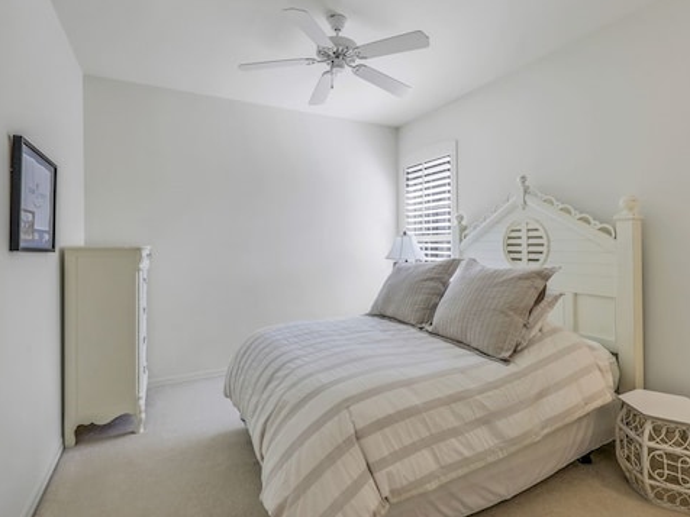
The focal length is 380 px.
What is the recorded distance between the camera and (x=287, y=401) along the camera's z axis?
5.31 ft

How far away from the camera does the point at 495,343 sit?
1921mm

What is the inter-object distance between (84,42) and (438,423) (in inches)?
129

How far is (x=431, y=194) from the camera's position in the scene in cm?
411

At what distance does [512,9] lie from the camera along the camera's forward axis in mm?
2193

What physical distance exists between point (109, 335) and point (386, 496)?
209 cm

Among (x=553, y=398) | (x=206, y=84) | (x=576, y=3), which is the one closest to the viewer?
(x=553, y=398)

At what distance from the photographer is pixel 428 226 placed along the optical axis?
4174 mm

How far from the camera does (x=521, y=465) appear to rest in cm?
176

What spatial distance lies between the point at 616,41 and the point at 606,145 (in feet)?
2.12

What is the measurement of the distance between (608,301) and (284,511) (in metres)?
2.11

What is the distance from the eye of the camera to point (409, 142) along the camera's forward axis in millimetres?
4379

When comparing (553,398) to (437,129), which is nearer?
(553,398)

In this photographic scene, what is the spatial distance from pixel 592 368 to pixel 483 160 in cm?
203

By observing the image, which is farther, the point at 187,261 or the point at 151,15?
the point at 187,261

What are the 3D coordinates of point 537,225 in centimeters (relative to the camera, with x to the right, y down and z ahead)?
(140, -25, 270)

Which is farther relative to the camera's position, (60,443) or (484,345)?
(60,443)

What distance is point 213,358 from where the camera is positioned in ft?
12.3

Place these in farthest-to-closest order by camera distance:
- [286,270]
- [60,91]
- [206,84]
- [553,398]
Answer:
[286,270] > [206,84] > [60,91] > [553,398]

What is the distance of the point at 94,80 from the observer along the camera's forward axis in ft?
10.8

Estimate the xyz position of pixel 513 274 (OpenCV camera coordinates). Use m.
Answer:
(0.96, 0.09, 2.12)

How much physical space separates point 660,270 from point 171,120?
387 cm

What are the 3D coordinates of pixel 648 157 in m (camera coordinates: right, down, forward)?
(1.78, -0.60, 2.13)
